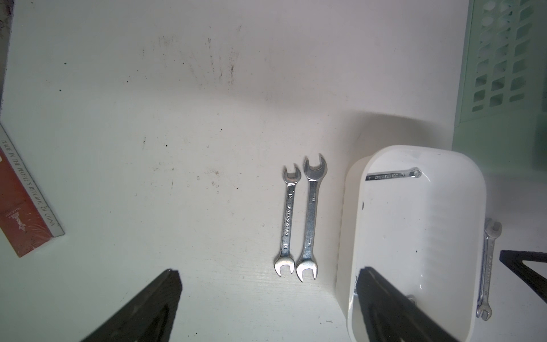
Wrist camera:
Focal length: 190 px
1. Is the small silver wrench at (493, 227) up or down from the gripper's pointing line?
down
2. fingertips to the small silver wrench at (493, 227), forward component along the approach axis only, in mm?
around 170 millimeters
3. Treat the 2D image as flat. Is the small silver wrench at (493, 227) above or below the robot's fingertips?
above
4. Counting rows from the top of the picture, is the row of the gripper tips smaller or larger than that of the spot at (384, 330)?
smaller
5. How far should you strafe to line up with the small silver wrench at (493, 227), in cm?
35.6 centimeters right
